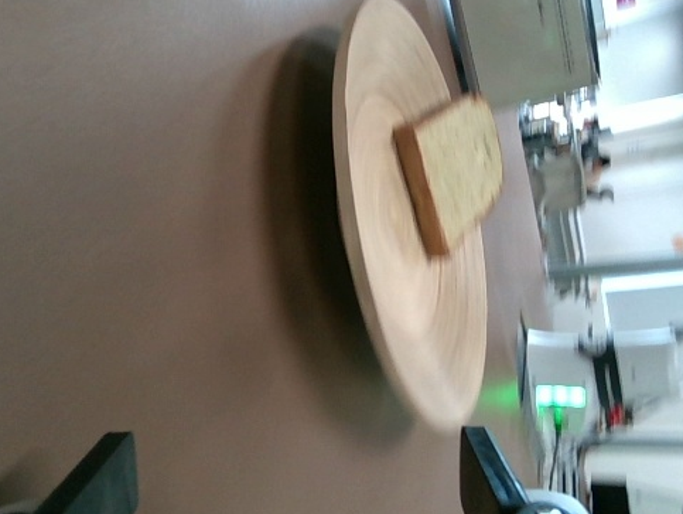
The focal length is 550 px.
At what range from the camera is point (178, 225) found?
0.21 metres

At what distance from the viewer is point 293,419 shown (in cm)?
27.0

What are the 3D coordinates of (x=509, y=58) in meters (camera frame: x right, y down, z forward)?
(0.230, -0.271, 0.738)

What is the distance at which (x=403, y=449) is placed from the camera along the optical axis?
15.59 inches

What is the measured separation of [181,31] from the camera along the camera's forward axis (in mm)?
228

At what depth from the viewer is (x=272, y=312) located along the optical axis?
0.27 meters

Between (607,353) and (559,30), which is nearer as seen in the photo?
(559,30)

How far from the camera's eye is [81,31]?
18.0 cm

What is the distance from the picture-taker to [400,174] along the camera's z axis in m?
0.41

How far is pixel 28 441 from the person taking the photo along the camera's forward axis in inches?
5.84

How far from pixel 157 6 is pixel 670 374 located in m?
0.91

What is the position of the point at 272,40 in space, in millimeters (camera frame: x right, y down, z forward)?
(-38, -120, 298)

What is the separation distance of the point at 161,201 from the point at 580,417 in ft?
2.91

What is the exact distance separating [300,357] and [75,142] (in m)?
0.15

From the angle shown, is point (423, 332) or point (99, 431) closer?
point (99, 431)

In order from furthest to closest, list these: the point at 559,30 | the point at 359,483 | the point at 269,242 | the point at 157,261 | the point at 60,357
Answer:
1. the point at 559,30
2. the point at 359,483
3. the point at 269,242
4. the point at 157,261
5. the point at 60,357

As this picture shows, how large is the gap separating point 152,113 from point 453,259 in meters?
0.32

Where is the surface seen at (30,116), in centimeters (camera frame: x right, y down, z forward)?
(-9.3, -4.2, 15.9)

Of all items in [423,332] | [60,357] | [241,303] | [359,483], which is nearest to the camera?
[60,357]

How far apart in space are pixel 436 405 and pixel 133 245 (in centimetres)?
20.8

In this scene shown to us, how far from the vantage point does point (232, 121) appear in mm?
254

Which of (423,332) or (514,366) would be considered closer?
(423,332)

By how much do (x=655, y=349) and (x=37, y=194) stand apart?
92.8 centimetres
